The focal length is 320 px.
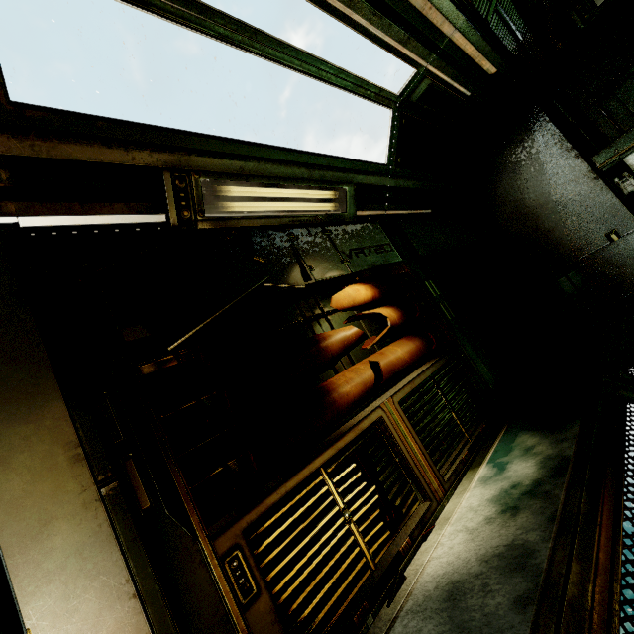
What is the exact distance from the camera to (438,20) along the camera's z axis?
116 inches

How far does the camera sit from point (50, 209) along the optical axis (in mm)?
1742

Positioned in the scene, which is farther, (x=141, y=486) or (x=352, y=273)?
(x=352, y=273)

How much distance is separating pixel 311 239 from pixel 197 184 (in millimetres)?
1165

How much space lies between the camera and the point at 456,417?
3.01m

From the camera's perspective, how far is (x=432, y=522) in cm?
226

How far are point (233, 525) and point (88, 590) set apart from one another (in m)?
0.60

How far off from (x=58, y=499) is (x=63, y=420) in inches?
11.9

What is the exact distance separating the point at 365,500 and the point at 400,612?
612mm

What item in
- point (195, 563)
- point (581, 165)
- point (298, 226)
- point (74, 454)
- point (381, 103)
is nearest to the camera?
point (74, 454)

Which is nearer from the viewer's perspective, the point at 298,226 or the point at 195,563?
the point at 195,563

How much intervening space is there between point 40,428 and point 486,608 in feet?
6.94

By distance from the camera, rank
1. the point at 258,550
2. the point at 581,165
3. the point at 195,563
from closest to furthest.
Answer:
the point at 195,563, the point at 258,550, the point at 581,165

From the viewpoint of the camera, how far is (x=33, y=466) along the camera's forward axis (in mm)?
1239

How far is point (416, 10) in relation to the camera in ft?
9.02

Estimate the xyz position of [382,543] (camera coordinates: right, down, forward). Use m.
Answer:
(0.45, 1.53, 2.14)

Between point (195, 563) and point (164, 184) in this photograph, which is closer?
point (195, 563)

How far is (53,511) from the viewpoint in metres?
1.21

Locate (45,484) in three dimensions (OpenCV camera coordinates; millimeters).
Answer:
(-1056, 652, 1231)

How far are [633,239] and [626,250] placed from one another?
181 millimetres

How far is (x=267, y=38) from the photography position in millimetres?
2328

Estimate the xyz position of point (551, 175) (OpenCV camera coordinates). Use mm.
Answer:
(4146, -2498, 5609)

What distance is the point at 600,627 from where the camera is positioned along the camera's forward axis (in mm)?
1235
